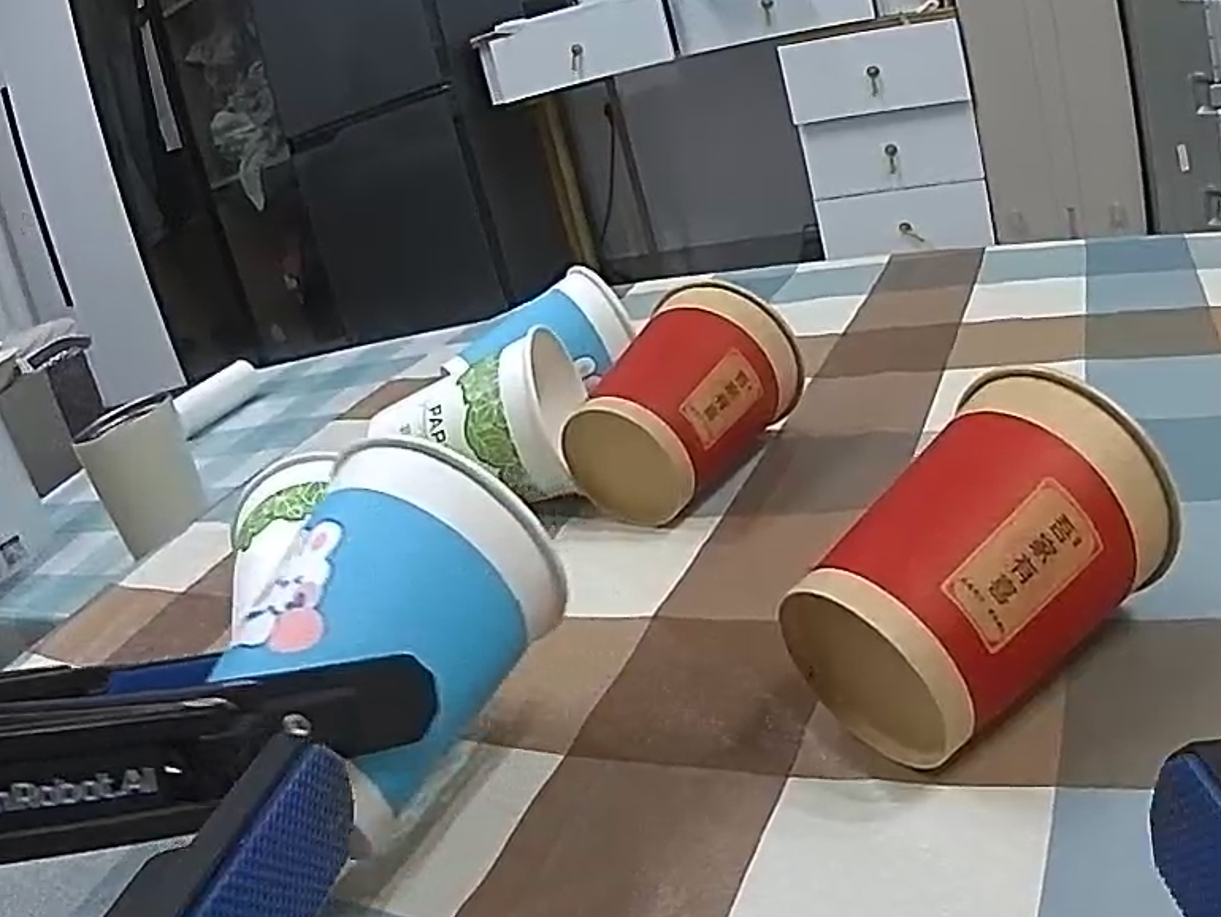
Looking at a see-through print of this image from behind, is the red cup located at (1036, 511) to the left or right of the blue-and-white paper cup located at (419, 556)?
left
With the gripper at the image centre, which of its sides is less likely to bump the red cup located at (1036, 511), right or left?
left
